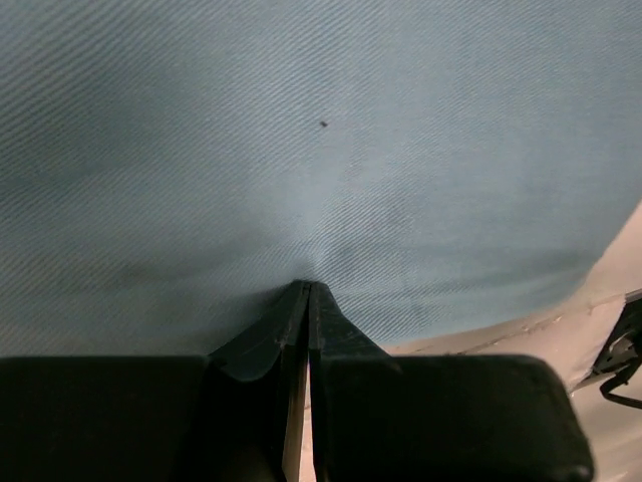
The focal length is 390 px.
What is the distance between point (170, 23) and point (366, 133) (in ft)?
0.213

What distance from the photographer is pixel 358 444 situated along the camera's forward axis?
3.0 centimetres

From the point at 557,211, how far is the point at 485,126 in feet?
0.219

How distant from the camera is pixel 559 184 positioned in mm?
175

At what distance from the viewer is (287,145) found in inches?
4.80

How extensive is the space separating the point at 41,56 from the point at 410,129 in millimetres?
107

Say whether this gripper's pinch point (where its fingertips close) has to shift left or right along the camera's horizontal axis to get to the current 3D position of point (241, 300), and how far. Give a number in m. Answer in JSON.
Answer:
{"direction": "left", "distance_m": 0.025}

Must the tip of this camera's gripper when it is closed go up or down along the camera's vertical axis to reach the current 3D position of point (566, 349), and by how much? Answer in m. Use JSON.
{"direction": "down", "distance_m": 0.064}

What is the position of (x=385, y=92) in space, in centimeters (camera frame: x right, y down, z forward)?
(2.0, -4.9, 12.6)

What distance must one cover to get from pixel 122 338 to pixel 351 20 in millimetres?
124

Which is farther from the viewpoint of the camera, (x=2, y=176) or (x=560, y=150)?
(x=560, y=150)

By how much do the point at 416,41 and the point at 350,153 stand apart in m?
0.039

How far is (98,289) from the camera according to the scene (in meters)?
0.122

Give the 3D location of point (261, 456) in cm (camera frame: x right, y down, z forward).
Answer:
(-1.0, 3.5, 6.5)

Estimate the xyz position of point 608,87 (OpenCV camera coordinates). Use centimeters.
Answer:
(11.5, -6.4, 15.6)

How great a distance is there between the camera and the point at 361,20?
0.367 feet

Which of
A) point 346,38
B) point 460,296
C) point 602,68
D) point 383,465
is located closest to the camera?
point 383,465

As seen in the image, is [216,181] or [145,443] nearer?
[145,443]

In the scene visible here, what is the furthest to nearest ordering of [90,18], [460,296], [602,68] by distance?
[460,296], [602,68], [90,18]

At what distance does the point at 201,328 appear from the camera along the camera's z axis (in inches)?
5.64

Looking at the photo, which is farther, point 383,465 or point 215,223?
point 215,223

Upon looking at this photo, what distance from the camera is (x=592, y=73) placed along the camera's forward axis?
151 mm

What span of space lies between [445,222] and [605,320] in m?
0.228

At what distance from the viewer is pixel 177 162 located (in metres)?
0.113

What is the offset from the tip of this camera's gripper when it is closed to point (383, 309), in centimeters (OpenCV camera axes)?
(3.2, 1.1, 2.0)

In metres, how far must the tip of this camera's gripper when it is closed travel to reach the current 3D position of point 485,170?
0.085

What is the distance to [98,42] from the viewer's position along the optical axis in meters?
0.092
